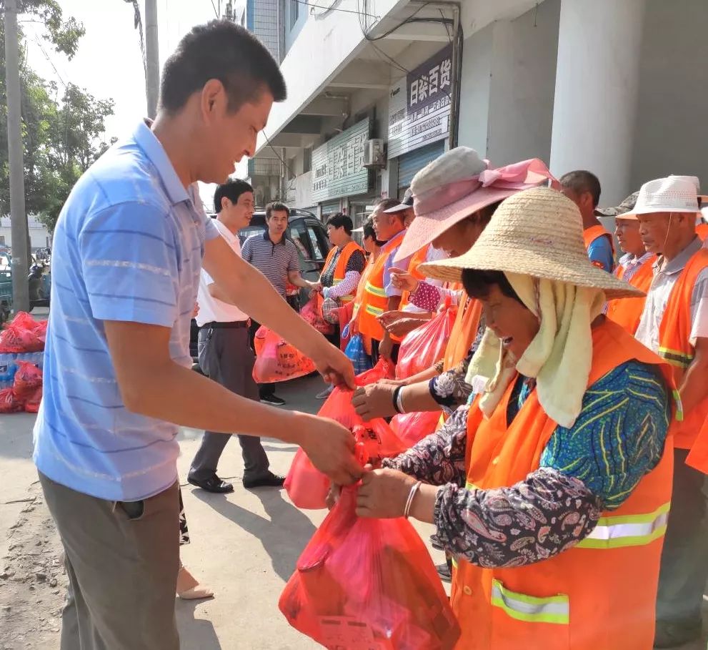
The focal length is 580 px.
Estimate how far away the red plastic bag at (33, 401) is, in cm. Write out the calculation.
Endpoints: (40, 385), (32, 413)
Actual size ≈ 28.6 cm
Size in the image = √((40 − 32)² + (413 − 385)²) = 29 px
Distance = focal length × actual size ÷ size in the image = 580 × 28.6 ÷ 29 = 572.0 cm
